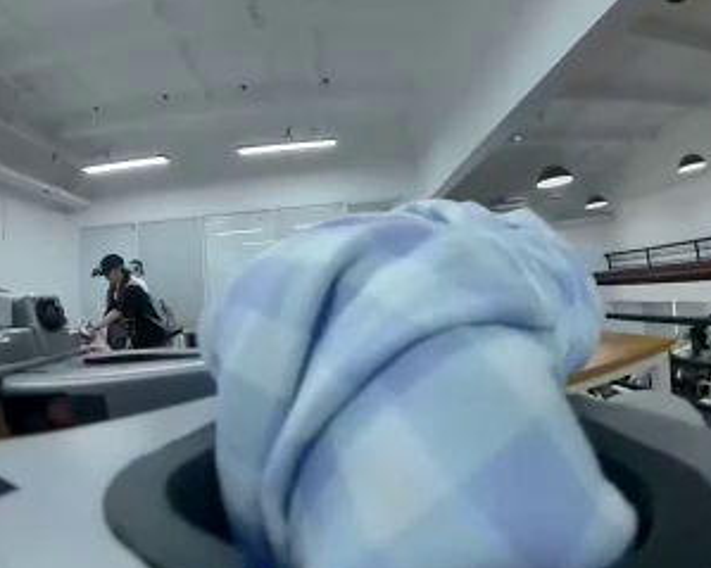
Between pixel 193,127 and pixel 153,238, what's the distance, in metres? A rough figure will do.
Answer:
My estimate is 1.8 meters.
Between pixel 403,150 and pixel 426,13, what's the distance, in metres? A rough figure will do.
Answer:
My estimate is 2.4 meters.
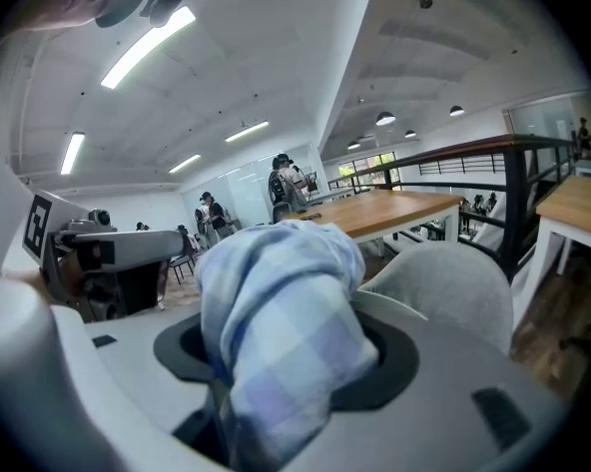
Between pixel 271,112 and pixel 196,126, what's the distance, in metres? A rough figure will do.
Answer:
My estimate is 2.2 meters.
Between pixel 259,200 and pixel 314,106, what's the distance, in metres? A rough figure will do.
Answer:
My estimate is 3.3 meters.
